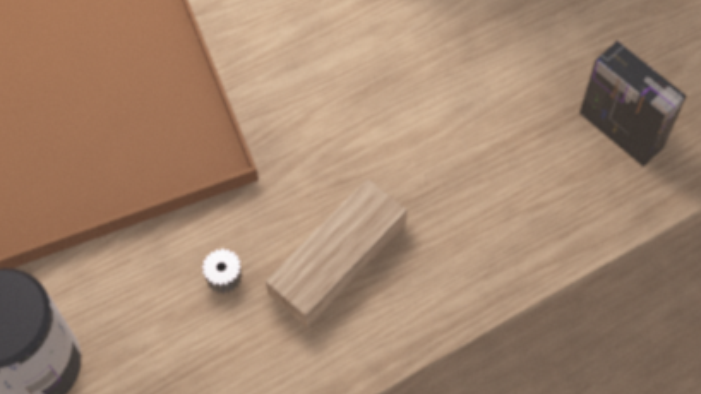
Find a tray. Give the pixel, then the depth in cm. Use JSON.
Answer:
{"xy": [40, 105], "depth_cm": 103.6}

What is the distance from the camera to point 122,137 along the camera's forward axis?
1021 mm

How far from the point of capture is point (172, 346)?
3.090 feet

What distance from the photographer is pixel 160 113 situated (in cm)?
103.1

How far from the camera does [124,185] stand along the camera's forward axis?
1001 mm

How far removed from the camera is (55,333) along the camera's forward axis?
0.856m

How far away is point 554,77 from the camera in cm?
104.5

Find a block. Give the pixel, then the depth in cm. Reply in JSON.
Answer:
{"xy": [336, 252], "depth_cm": 94.4}

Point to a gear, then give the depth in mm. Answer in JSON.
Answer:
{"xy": [221, 271], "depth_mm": 968}

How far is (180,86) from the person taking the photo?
41.04 inches

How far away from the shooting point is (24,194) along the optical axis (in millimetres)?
999
